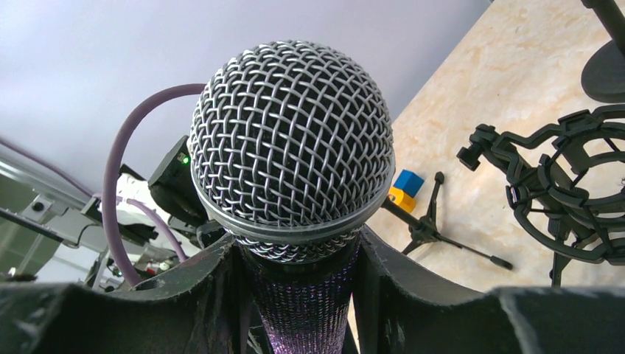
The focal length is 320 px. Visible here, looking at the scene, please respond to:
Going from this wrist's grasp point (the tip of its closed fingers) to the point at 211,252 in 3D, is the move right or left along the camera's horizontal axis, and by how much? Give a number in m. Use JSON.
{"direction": "left", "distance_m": 0.027}

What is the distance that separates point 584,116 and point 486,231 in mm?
254

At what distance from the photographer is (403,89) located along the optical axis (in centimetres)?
82.3

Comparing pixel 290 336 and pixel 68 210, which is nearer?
pixel 290 336

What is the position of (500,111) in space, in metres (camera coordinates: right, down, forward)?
(0.310, -0.111, 0.521)

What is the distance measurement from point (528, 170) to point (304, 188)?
21.2 centimetres

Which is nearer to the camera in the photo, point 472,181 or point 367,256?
point 367,256

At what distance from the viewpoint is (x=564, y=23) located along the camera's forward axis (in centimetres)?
51.0

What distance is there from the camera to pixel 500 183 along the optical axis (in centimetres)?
44.8

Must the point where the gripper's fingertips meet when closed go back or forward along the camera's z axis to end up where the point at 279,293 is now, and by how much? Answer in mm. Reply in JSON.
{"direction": "back", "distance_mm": 47}

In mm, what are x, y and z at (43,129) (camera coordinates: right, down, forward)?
(-625, -116, 732)

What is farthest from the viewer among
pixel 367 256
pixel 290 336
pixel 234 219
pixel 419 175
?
pixel 419 175

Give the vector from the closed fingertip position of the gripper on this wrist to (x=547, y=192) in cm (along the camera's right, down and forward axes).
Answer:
(14.9, -1.2, 4.6)

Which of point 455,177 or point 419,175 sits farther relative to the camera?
point 419,175

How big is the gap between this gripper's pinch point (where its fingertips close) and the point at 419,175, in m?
0.500

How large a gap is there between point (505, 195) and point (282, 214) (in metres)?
0.448

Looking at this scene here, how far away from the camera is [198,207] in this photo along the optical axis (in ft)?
0.912

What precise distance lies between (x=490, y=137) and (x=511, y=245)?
0.214 m

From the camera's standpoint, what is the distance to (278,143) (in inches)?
2.74

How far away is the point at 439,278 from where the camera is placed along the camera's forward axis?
0.080 m

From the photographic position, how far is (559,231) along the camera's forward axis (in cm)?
29.3

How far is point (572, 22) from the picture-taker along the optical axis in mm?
498

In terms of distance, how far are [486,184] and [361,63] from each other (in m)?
0.452

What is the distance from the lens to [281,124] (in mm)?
69

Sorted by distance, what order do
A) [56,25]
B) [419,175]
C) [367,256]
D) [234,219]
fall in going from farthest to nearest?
[56,25], [419,175], [367,256], [234,219]

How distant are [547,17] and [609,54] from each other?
0.666ft

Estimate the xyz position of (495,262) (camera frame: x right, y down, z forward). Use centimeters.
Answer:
(21.9, 9.9, 37.9)
